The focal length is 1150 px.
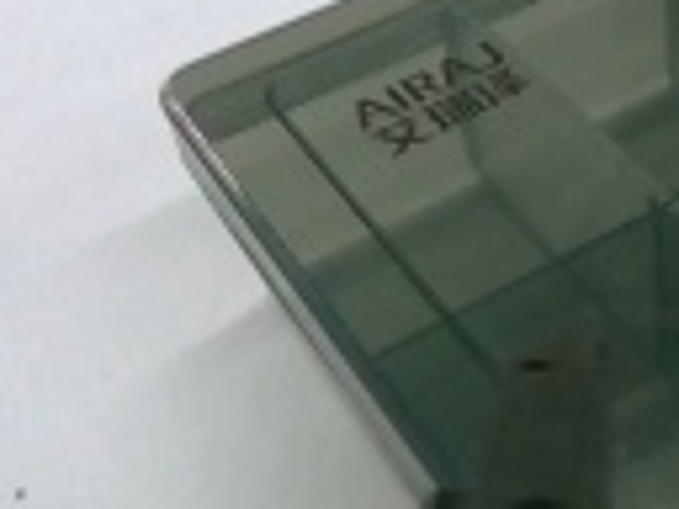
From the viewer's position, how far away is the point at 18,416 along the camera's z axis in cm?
21.7

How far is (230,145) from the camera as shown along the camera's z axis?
191mm

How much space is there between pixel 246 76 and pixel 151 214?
5.9cm

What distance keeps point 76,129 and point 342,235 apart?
11.7 cm

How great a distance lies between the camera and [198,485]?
0.197m

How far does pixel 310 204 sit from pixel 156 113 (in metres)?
0.102

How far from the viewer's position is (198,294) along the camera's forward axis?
0.228m

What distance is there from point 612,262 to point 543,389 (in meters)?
0.071

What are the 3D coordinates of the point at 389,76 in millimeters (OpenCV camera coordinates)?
(9, -30, 204)

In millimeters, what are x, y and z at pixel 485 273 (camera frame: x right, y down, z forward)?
(20, 3, 161)

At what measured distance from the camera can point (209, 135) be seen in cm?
19.3

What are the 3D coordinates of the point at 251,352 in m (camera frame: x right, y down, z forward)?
(-0.014, 0.018, 0.215)

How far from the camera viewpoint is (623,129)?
0.758 feet

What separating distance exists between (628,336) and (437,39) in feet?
0.210

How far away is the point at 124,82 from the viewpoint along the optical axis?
11.09 inches

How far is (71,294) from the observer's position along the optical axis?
0.236m

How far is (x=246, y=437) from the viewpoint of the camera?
202 millimetres

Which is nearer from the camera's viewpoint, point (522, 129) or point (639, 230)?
point (639, 230)

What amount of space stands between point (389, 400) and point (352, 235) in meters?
0.036

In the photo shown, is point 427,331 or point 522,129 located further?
point 522,129
